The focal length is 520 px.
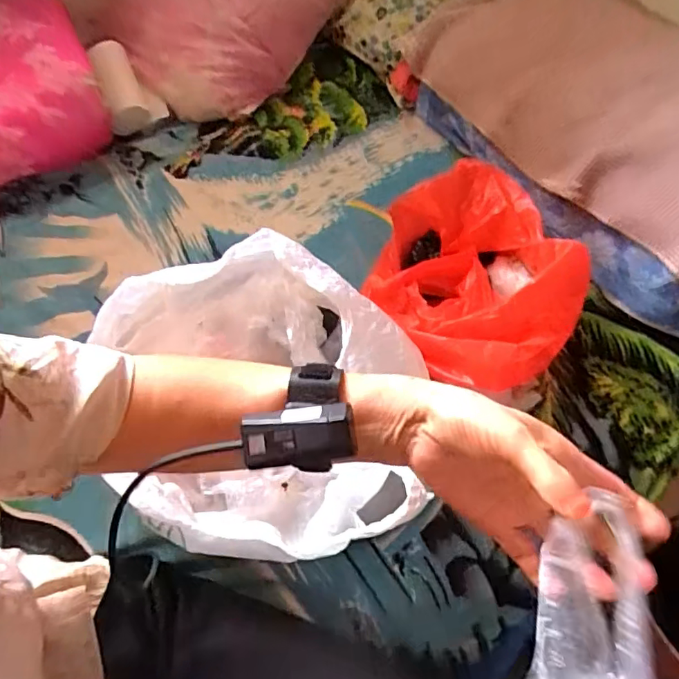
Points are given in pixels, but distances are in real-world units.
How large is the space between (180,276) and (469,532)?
40.1 centimetres

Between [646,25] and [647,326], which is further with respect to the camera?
[646,25]

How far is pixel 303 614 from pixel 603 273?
57.7cm

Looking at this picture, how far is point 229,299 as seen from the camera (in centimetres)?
61.2

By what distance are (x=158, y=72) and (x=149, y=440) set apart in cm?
78.7

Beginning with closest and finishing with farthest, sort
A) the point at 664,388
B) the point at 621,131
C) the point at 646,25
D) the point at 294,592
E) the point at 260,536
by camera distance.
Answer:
the point at 260,536 → the point at 294,592 → the point at 664,388 → the point at 621,131 → the point at 646,25

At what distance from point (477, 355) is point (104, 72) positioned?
0.782 meters

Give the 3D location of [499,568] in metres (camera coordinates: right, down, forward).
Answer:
(0.170, 0.242, 0.556)

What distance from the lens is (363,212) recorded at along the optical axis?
80.9cm

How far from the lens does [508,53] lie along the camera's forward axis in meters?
0.765

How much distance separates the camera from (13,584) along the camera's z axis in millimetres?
354

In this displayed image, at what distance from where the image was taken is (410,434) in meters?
0.345

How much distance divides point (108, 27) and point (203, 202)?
50.1 cm

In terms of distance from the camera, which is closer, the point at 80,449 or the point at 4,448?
the point at 4,448

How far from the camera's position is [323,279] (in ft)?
1.592

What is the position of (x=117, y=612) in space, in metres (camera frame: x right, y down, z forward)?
(-0.184, 0.225, 0.433)

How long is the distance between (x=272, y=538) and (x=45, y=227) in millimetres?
607

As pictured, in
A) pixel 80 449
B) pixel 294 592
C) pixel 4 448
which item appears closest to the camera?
pixel 4 448

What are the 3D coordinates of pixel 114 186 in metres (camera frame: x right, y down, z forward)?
(-0.349, -0.237, 0.813)

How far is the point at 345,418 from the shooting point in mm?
308

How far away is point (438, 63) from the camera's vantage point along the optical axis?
81.9 centimetres

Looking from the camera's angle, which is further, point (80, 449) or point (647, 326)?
point (647, 326)

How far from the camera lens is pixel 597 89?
71.9 centimetres
